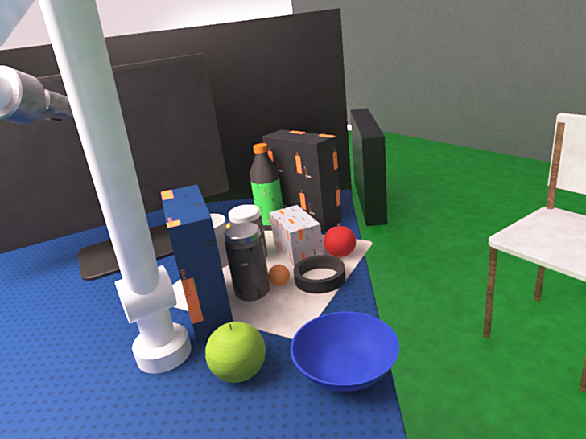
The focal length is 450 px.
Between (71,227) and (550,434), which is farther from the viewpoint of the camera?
(550,434)

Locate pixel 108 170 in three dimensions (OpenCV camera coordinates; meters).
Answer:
(-0.204, -0.055, 0.494)

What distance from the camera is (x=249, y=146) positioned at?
1.285 metres

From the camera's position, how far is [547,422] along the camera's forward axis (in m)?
1.469

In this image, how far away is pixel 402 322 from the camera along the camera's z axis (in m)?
2.007

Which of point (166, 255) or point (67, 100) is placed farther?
point (166, 255)

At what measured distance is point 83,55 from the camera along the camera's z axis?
1.386 feet

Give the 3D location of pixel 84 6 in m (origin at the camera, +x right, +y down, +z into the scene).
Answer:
(-0.188, -0.193, 0.405)

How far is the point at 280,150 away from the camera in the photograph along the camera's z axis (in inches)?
39.73

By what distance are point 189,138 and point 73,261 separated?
1.266 feet

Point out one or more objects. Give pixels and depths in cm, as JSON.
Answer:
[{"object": "bowl", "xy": [344, 350], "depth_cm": 64.7}, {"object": "jar", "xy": [247, 261], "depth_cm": 75.4}, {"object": "box", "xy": [307, 174], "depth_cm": 97.6}]

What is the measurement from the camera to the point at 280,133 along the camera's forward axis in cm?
104.3

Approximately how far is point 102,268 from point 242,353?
506 millimetres

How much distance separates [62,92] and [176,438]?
0.674m

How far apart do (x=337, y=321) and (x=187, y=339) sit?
0.229 m

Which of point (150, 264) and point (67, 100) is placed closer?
point (150, 264)

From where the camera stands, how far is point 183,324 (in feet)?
2.483

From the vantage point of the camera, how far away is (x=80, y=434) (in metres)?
0.570
